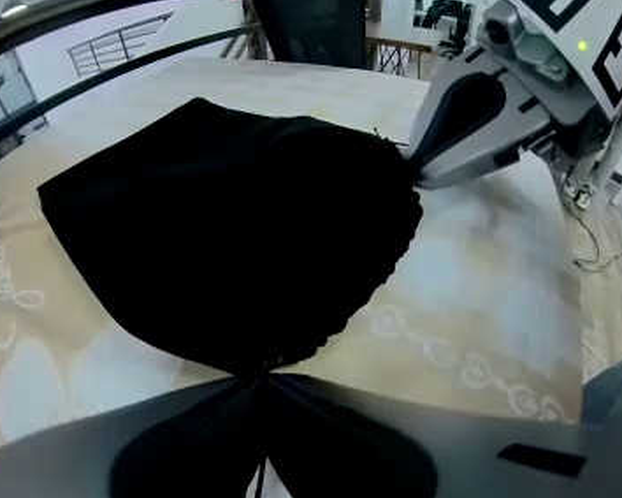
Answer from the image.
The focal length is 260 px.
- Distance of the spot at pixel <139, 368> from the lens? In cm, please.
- Estimated at 10.7 centimeters.
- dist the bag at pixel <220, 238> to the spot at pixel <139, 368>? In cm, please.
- 8.5 centimeters or so.
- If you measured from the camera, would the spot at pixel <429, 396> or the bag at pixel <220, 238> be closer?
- The spot at pixel <429, 396> is nearer the lens.
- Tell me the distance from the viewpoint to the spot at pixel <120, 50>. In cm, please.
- Roughly 331.8 centimeters from the viewpoint.
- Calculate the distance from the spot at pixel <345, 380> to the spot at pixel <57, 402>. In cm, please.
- About 14.7 centimeters.
